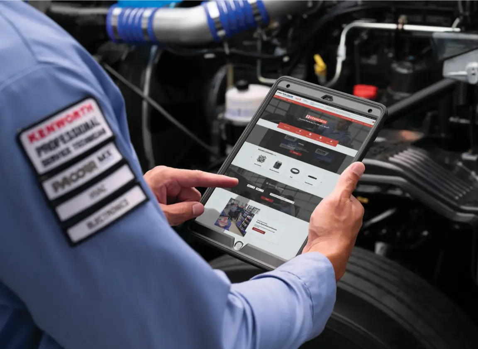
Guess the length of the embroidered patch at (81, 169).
Maybe 0.117 m.
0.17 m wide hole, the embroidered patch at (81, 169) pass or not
yes
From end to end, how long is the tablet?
It's 0.268 m long.
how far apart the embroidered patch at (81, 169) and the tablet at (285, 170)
My estimate is 0.410 m.
